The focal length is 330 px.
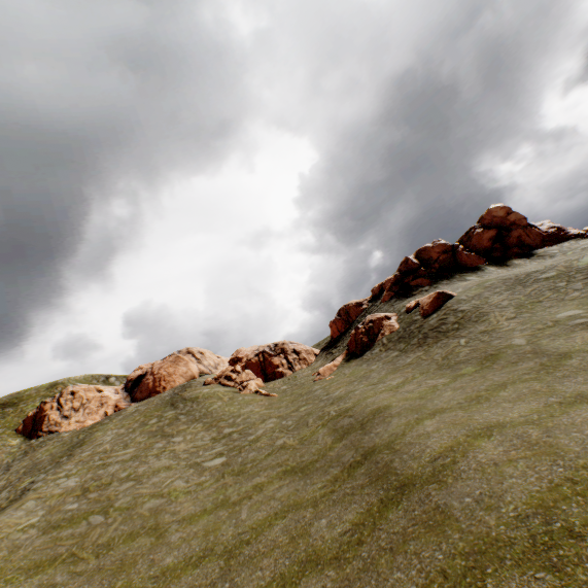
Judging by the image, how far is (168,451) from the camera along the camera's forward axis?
877 inches

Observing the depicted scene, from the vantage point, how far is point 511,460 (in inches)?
291

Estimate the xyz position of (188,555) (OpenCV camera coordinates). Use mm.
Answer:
(-3473, 8673, 10768)

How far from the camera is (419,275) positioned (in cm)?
3705

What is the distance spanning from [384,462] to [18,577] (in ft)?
47.5

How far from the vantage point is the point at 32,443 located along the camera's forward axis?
38492 millimetres

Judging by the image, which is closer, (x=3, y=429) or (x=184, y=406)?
(x=184, y=406)

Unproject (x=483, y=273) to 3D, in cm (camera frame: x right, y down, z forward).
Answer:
(1938, -202, 3378)

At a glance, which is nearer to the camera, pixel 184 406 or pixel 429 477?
pixel 429 477

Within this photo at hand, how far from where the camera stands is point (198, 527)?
12374 millimetres

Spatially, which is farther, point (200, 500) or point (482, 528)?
point (200, 500)

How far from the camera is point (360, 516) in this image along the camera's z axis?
8.51 metres

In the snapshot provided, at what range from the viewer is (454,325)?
75.3 feet

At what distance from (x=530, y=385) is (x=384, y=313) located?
2182 cm

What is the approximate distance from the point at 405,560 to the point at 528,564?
2.19m

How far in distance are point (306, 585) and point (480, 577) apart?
155 inches

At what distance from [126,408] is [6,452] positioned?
12.8 meters

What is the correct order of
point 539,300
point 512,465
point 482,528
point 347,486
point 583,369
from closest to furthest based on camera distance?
1. point 482,528
2. point 512,465
3. point 347,486
4. point 583,369
5. point 539,300

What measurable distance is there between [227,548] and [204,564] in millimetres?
754

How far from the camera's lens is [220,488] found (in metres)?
15.2

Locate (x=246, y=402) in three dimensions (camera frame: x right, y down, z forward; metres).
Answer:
(-4.27, 9.81, 29.52)

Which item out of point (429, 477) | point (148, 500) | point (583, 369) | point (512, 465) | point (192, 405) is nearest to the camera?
point (512, 465)

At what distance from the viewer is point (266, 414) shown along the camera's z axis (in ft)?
80.6
